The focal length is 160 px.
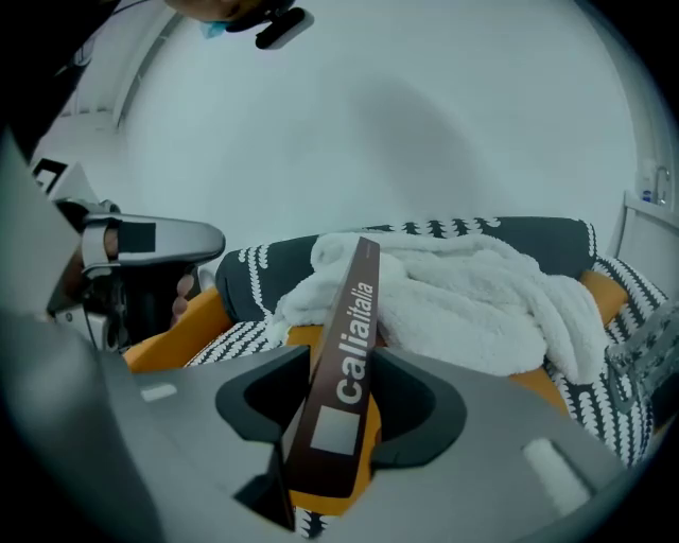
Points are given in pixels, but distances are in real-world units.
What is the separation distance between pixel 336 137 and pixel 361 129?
6.9 cm

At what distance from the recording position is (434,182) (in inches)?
13.86

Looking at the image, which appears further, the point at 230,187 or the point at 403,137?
the point at 230,187

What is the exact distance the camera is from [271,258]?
500 millimetres

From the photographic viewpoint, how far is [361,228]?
0.437 metres

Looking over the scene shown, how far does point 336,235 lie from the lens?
0.363m

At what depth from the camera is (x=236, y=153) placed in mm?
454

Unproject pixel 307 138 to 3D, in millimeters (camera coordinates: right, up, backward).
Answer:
(-94, 384, -383)

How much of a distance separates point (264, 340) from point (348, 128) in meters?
0.687

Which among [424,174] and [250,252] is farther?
[250,252]

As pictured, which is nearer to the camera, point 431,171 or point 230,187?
point 431,171

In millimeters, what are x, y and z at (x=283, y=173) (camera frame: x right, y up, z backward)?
(-174, 305, -442)

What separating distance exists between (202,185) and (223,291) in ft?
1.669

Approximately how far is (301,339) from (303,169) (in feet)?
1.503

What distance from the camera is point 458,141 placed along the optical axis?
286mm

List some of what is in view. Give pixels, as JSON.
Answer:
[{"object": "book", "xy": [355, 317]}]

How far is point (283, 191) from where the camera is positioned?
0.464 metres

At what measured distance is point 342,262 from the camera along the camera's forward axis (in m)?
0.341
